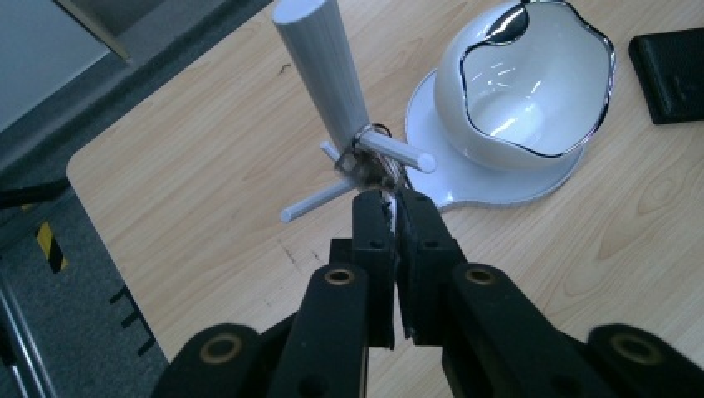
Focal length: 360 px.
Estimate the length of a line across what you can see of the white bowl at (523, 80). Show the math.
Real size: about 13.4 cm
Edges: (435, 85), (611, 85)
Apparent size = 611 - 435 = 176 px
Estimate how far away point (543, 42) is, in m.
0.31
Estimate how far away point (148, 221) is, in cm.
38.6
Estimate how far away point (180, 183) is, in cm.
39.5
